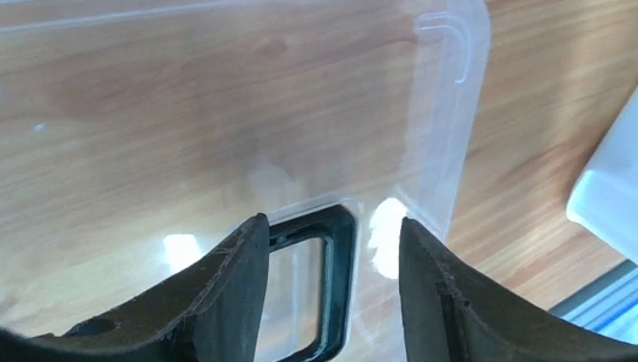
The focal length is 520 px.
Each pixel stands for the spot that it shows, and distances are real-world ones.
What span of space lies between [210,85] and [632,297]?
50.0 cm

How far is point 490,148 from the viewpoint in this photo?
0.231 m

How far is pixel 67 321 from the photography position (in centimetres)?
16.4

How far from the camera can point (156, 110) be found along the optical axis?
5.52 inches

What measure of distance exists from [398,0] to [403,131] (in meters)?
0.052

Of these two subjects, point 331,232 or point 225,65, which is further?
point 331,232

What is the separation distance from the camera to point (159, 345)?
63 millimetres

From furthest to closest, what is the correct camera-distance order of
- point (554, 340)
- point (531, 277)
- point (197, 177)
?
point (531, 277) > point (197, 177) > point (554, 340)

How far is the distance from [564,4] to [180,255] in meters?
0.176

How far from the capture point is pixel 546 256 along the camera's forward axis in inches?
12.97

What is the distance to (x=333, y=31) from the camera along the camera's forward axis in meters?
0.155

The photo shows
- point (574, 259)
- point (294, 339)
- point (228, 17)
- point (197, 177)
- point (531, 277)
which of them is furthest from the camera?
point (574, 259)

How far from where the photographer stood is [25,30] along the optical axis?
114 mm

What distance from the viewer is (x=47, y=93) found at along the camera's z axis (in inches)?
4.88

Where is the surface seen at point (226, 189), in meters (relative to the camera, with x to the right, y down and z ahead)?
(-0.029, 0.003, 0.167)

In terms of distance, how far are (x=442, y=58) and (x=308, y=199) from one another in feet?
0.230

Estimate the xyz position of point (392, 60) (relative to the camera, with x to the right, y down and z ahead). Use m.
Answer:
(0.025, -0.041, 0.173)

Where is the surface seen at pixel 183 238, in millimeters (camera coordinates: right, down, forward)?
(-44, 18, 169)

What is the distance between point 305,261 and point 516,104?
0.374 ft

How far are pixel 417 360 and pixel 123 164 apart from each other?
0.092m

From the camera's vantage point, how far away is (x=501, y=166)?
24.5 centimetres

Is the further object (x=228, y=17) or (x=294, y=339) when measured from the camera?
(x=294, y=339)
